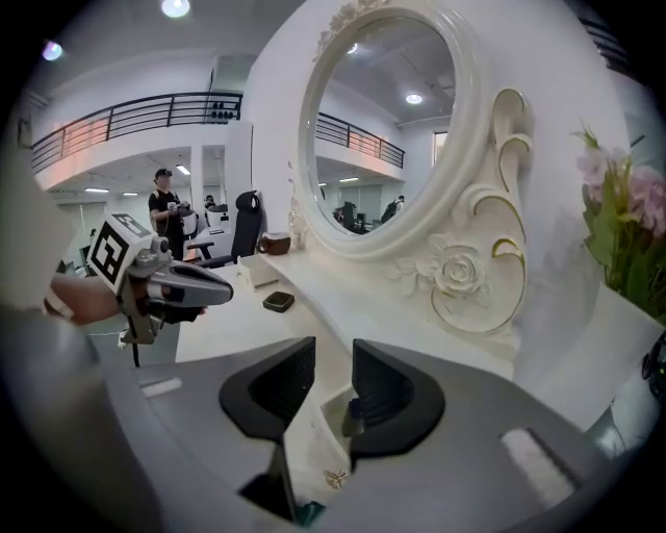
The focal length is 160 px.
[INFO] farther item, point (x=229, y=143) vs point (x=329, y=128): point (x=329, y=128)
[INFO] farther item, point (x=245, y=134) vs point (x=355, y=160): point (x=355, y=160)
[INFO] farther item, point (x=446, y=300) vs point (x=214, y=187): point (x=214, y=187)
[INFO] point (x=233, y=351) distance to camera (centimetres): 25.3
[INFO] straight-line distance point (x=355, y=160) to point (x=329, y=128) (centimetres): 98.1
